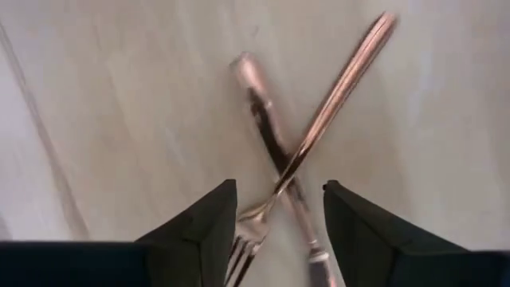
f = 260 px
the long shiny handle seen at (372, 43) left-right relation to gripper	Right
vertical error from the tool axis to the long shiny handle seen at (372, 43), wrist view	2.3 in up
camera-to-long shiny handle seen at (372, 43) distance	5.2 in
